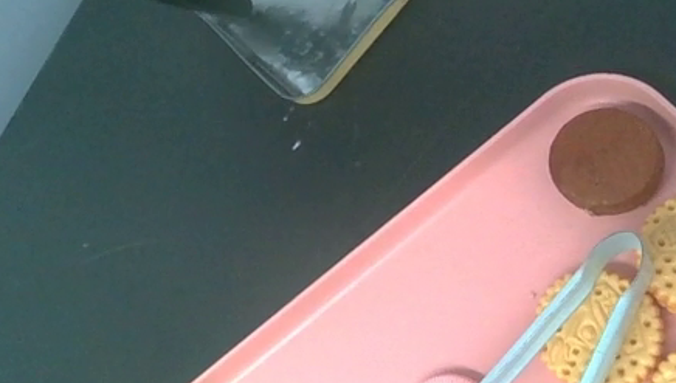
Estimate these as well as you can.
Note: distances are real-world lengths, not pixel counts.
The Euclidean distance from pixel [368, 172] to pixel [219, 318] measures 11.1 cm.
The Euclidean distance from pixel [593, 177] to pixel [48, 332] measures 33.8 cm.
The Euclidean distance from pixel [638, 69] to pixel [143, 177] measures 29.7 cm.
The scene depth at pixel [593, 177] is 26.7 cm.
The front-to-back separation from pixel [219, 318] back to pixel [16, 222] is 12.4 cm.
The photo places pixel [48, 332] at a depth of 42.8 cm.
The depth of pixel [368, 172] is 34.6 cm.
